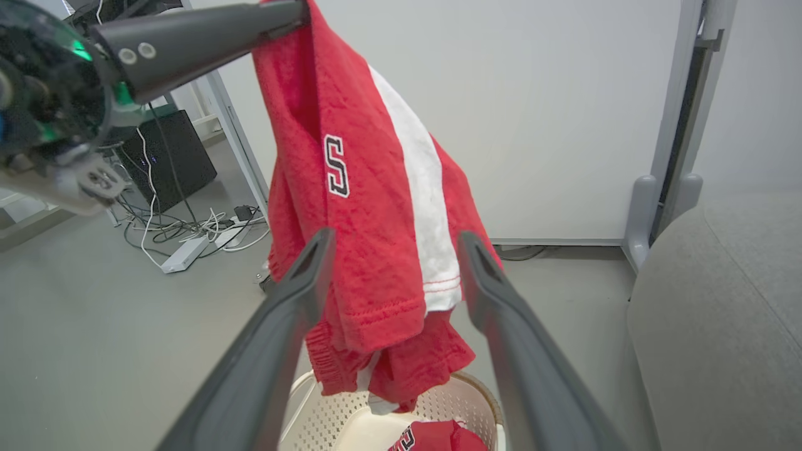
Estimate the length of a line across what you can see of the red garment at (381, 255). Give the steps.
Physical span ≈ 21.3 cm
Edges: (285, 36), (438, 384)
Span in pixels = √((438 − 285)² + (384 − 36)²) = 380 px
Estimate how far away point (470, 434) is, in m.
0.38
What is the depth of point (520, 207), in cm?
73.3
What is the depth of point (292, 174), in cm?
13.6
